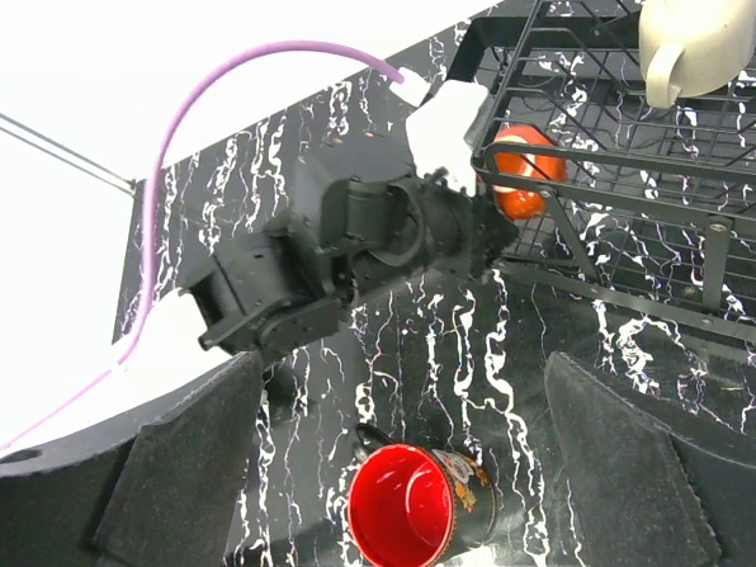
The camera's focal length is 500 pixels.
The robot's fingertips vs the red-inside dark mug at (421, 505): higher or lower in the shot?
Higher
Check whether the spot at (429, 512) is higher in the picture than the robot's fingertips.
No
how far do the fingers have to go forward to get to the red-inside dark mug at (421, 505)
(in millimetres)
Roughly 76 mm
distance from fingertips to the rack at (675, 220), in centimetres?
Roughly 19.7 cm
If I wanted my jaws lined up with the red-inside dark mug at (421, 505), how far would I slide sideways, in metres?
0.015 m right
